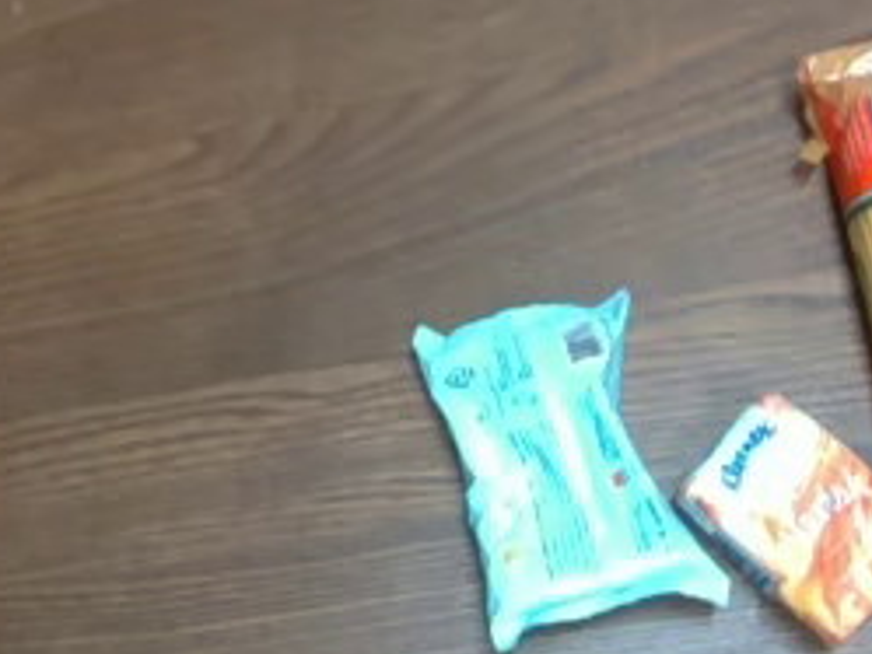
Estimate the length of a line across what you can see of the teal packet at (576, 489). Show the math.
True span ≈ 11.8 cm
Opposite edges: (529, 309), (609, 610)
Span in the image = √((609 − 529)² + (610 − 309)²) = 311 px
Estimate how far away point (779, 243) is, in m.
0.452
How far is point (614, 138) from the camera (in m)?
0.481
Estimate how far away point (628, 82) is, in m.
0.490
